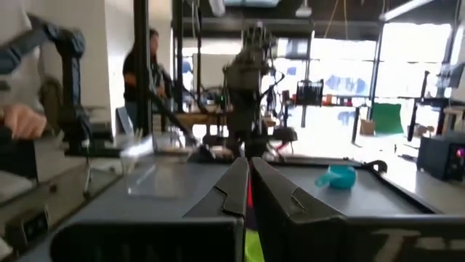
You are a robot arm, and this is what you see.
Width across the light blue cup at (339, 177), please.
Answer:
6.1 cm
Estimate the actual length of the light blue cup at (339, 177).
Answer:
9.1 cm
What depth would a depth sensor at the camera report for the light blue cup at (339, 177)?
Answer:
59.2 cm
